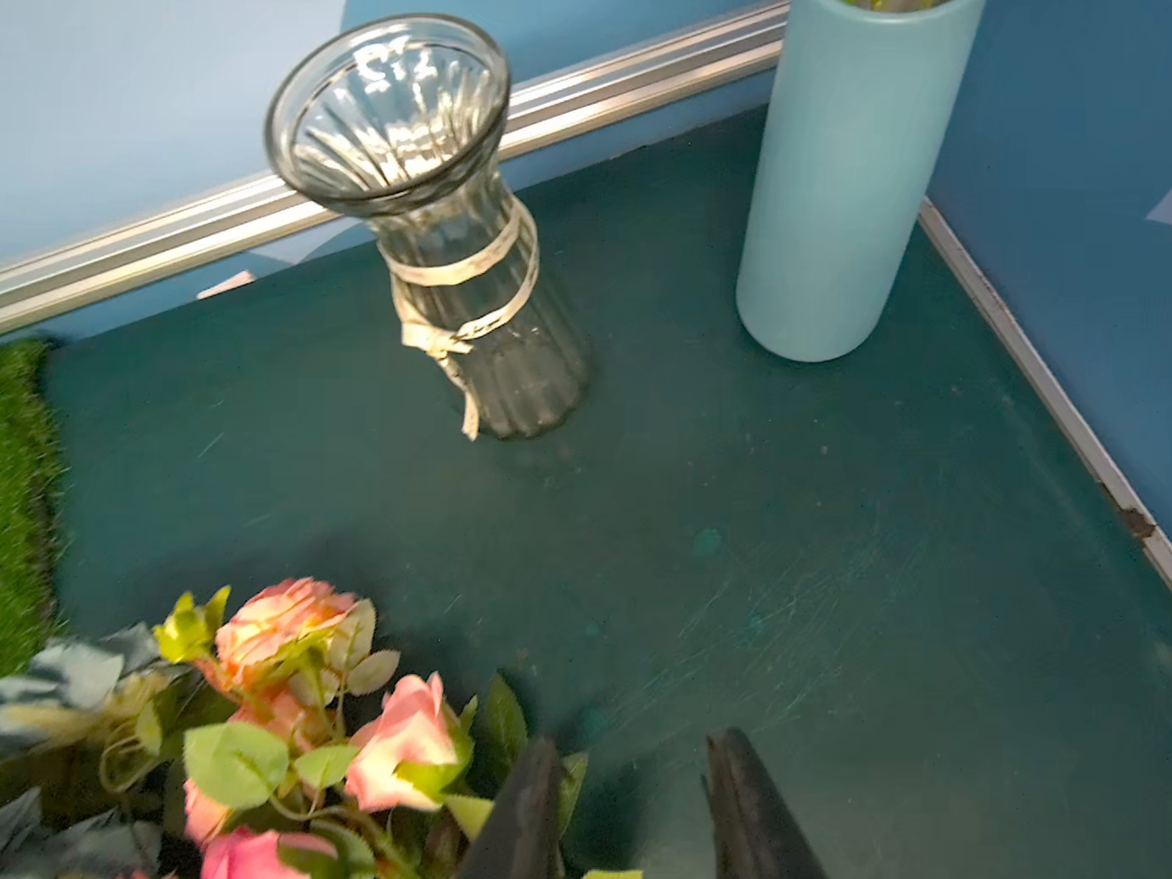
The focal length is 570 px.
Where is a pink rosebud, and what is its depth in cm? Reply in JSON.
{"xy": [406, 736], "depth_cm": 29.3}
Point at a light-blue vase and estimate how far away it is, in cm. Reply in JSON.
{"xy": [870, 71], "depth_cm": 22.5}
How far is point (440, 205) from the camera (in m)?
0.234
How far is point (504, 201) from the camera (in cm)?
27.1
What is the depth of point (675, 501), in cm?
37.9
